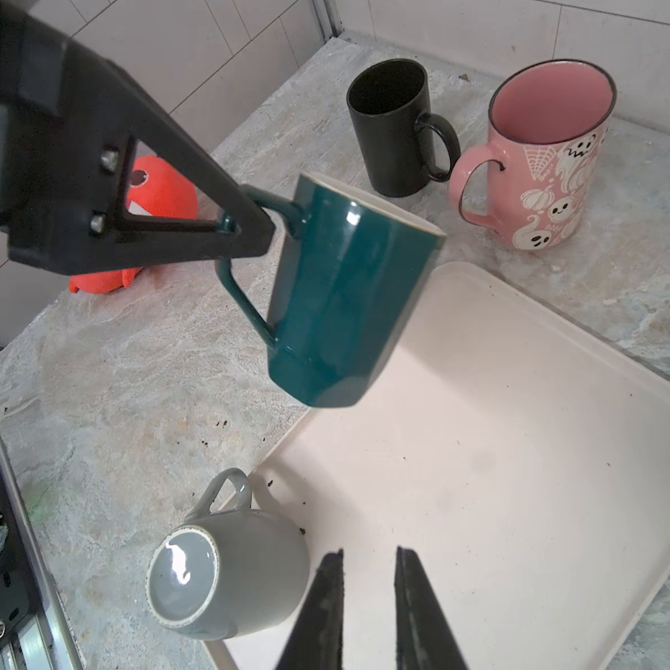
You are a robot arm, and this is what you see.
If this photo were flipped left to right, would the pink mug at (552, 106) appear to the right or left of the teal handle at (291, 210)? Left
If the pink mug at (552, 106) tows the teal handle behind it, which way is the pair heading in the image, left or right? Right
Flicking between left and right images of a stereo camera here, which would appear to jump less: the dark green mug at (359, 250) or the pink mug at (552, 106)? The pink mug
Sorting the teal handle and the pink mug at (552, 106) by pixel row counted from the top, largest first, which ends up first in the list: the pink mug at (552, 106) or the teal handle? The teal handle
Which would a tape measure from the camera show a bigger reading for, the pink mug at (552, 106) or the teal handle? The pink mug
